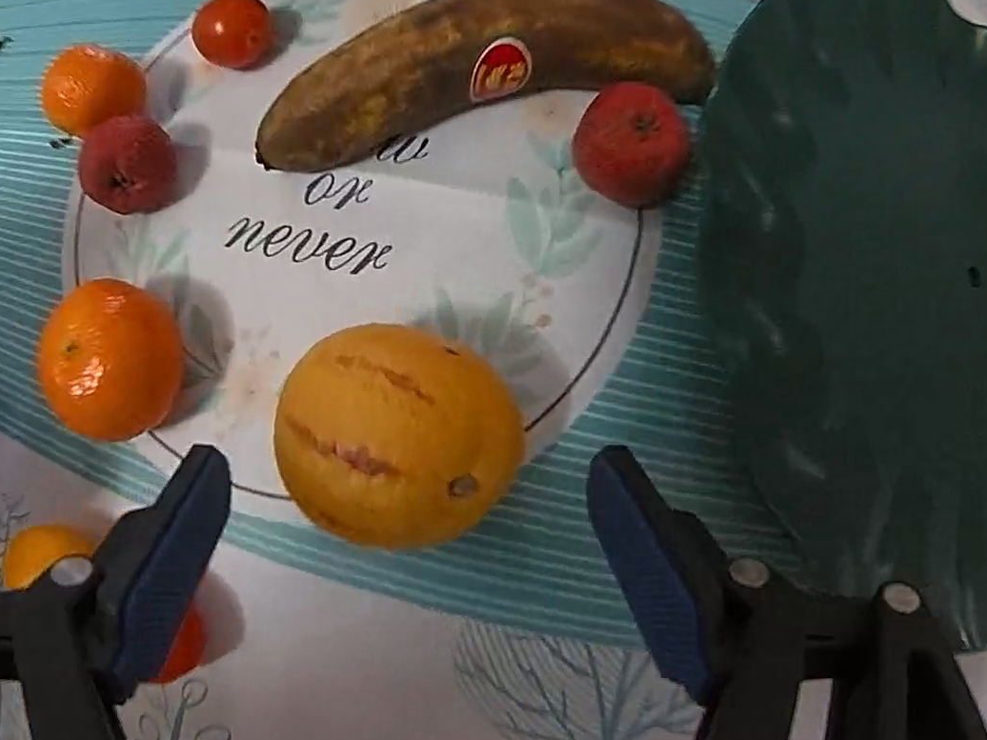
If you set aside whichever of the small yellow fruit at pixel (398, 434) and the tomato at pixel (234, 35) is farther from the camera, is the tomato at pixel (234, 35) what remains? No.
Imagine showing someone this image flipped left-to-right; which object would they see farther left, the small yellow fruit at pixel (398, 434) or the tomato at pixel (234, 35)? The small yellow fruit.
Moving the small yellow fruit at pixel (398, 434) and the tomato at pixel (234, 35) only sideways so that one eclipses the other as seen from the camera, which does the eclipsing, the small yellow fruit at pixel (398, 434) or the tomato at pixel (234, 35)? The small yellow fruit.
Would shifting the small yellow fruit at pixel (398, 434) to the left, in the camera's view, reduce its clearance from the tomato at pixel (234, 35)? Yes.
